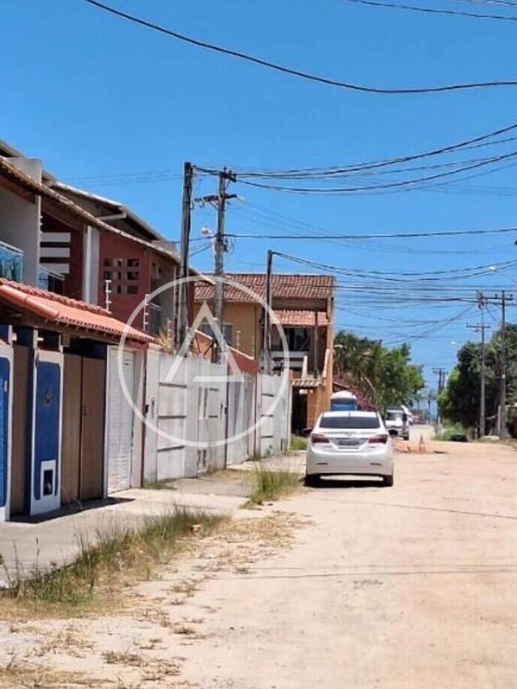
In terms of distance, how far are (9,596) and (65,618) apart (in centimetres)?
93

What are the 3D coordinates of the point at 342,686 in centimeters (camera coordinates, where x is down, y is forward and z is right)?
(204, 765, 50)

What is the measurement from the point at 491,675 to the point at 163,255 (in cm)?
2999

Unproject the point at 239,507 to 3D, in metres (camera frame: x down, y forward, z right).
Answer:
(2.64, 20.81, -0.31)

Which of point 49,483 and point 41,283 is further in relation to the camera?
point 41,283

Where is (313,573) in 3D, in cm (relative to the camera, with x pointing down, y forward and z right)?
(226, 1266, 54)

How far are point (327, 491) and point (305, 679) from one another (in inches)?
676

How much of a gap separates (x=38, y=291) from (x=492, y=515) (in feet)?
24.7

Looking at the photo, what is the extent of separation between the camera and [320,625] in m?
9.73

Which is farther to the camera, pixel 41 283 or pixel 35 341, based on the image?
pixel 41 283

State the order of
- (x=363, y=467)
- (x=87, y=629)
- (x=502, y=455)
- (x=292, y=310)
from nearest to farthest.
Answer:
(x=87, y=629) < (x=363, y=467) < (x=502, y=455) < (x=292, y=310)

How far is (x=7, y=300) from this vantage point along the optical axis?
16119 mm

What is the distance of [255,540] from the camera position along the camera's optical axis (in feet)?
51.5

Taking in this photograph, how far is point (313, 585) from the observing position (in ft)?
38.9

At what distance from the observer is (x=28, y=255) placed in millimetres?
26200

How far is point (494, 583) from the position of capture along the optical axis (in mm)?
12005

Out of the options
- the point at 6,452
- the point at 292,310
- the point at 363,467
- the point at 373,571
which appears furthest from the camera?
the point at 292,310

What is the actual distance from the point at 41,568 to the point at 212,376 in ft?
60.4

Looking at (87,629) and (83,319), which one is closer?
(87,629)

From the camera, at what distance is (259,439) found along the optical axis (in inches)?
1506

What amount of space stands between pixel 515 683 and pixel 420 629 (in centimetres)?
177

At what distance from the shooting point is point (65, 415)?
1876 centimetres

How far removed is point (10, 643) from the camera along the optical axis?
8472 mm
